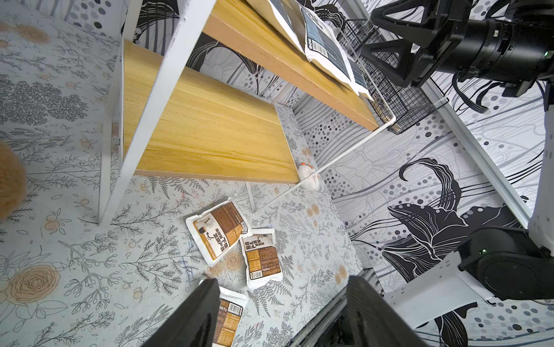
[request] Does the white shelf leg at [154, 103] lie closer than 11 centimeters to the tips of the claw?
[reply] No
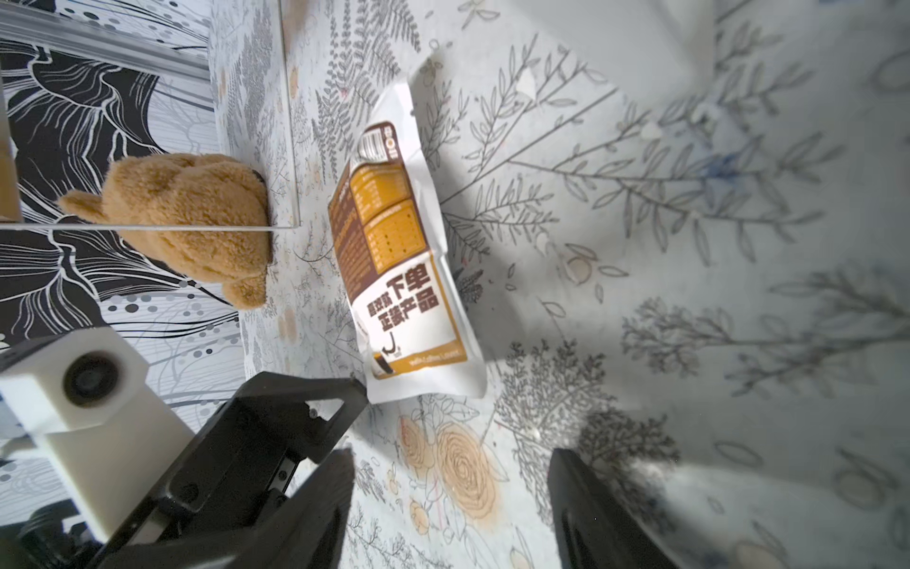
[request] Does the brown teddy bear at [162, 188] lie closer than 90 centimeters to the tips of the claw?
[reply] Yes
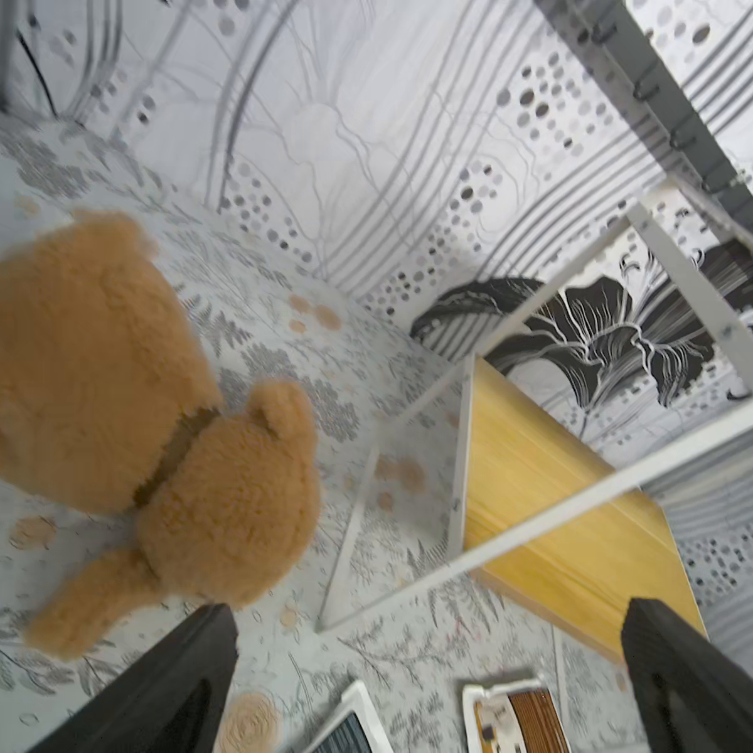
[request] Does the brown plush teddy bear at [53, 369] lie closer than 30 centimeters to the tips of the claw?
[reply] Yes
